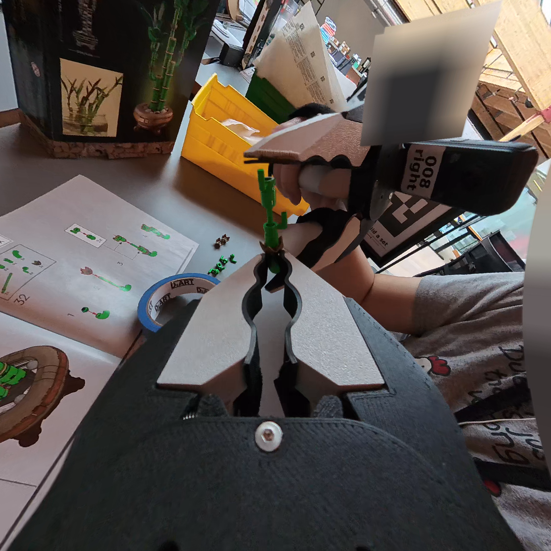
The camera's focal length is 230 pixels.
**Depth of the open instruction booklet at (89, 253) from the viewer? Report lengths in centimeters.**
26.6 cm

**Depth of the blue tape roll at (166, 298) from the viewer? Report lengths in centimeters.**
28.6 cm

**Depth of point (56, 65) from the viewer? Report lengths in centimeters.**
23.4 cm

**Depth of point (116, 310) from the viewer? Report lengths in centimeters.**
24.9 cm

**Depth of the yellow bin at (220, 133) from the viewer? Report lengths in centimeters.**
41.5 cm

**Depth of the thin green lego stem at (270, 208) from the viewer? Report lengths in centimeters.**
12.0 cm

